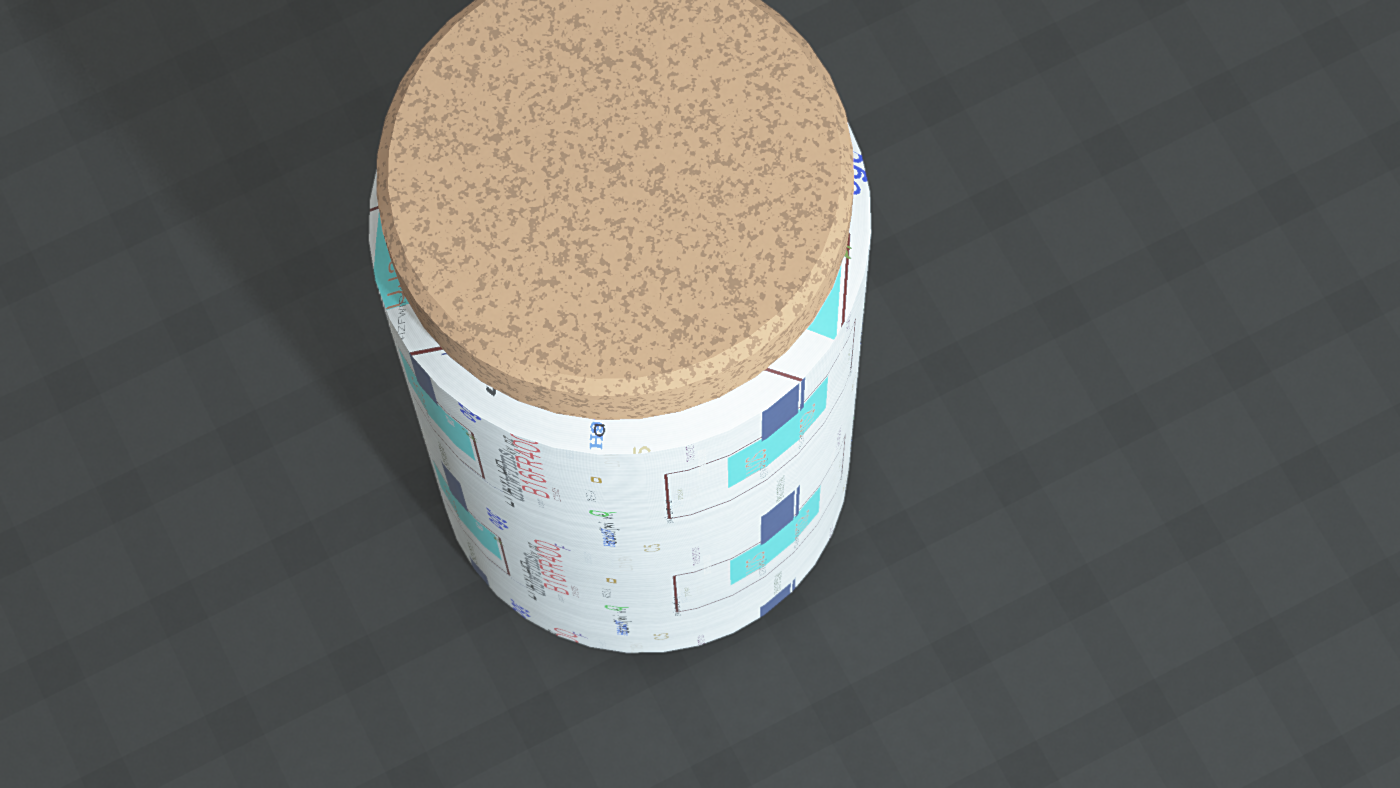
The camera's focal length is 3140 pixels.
Operator: Estimate the distance that separates the jar @ column 627, row 305 and point column 1207, row 203. Tell me briefly.
Robot: They're about 0.198 m apart.
Operator: How far does the jar @ column 627, row 305 lie from the point of view of this shot? Tell me briefly.
Robot: I'd estimate 0.470 m.
Operator: I want to know how far point column 551, row 446 is from the camera. Tell me briefly.
Robot: Depth: 0.484 m.
Operator: Tell me if point column 653, row 449 is beyond 0.2 m from the camera. Answer yes or no.
Robot: Yes
Operator: How far does point column 1006, row 378 lie from the point of view of this shot? Tell me briefly.
Robot: It's roughly 0.620 m from the lens.
Operator: Tell me how far into the scene point column 763, row 328 sits, measured from the camera. Tell me briefly.
Robot: It's roughly 0.469 m from the lens.
Operator: Which of point column 704, row 186 and point column 1207, row 203 is at the greater distance from the camera? Tell me briefly.
Robot: Point column 1207, row 203 is further.
Operator: What's the 3D distance point column 704, row 186 to point column 1006, row 378? Tell me briefly.
Robot: Estimated: 0.158 m.
